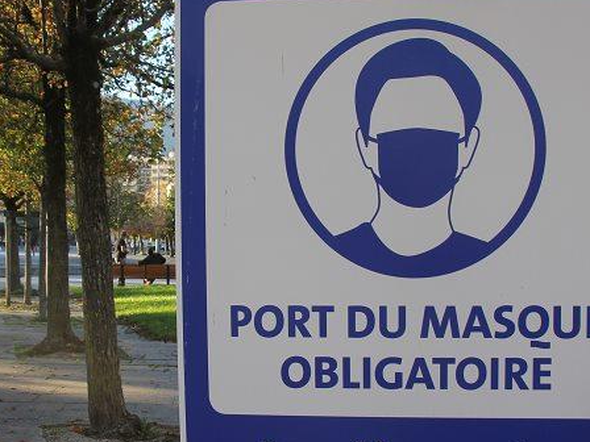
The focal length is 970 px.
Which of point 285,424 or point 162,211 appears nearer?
point 285,424

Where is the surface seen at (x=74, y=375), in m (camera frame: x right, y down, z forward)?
(-2.72, 1.91, 11.84)

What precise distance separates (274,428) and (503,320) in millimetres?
475

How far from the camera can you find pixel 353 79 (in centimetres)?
180

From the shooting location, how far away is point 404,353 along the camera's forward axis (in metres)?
1.77

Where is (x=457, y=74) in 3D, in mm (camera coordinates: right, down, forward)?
(297, -267, 1784)

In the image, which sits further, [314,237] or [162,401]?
[162,401]

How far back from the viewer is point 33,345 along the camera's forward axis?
49.0ft

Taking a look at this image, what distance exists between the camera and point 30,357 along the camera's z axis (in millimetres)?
13475

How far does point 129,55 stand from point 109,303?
4.38 m

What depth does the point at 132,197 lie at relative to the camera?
164 ft

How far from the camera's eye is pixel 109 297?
27.3 ft

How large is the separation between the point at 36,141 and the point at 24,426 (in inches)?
391

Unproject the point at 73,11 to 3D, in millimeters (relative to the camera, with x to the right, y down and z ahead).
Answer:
(-2096, -1979, 9217)

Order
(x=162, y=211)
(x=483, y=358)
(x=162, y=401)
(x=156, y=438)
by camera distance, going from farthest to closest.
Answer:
(x=162, y=211) > (x=162, y=401) > (x=156, y=438) > (x=483, y=358)

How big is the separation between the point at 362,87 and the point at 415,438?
659 millimetres

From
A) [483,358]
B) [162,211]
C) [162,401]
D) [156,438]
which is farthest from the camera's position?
[162,211]

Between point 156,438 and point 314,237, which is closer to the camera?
point 314,237

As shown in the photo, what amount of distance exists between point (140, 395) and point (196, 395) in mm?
8921

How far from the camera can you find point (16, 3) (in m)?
11.6

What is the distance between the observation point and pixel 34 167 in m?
18.7

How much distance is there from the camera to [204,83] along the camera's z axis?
1860mm

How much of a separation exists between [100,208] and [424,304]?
278 inches
